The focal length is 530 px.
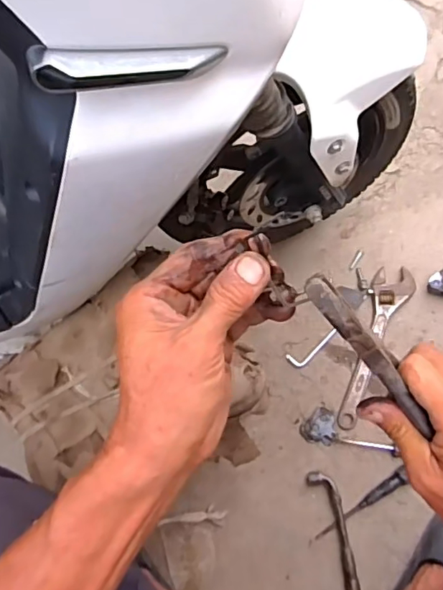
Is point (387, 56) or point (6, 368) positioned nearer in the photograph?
point (387, 56)

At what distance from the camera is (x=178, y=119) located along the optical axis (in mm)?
337

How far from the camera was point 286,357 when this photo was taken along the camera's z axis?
2.804ft

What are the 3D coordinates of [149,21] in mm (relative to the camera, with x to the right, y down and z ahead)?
(-37, -145, 283)

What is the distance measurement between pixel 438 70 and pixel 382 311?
21.61 inches

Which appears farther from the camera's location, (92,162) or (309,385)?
(309,385)

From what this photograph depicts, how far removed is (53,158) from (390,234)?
739 millimetres

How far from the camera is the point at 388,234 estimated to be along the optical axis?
3.045ft

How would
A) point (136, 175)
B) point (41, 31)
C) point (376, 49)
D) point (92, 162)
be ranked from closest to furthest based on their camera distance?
1. point (41, 31)
2. point (92, 162)
3. point (136, 175)
4. point (376, 49)

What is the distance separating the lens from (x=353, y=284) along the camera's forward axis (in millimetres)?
890

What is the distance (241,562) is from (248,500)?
84mm

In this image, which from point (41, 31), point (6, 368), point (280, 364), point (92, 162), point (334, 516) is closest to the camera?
point (41, 31)

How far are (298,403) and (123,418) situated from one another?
584mm

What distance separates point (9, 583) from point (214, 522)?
0.530m

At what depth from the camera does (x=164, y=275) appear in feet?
1.019

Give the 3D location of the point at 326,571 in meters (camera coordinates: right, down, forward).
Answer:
(0.152, 0.400, 0.747)

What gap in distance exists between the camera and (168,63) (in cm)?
29.7

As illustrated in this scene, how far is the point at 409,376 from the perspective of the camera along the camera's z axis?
0.319 meters

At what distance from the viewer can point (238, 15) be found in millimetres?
307

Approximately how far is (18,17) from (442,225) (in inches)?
33.04

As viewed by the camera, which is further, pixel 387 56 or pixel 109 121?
pixel 387 56

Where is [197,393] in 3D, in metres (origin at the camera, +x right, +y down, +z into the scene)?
(-0.012, 0.051, 0.275)

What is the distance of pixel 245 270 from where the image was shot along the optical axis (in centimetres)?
29.4
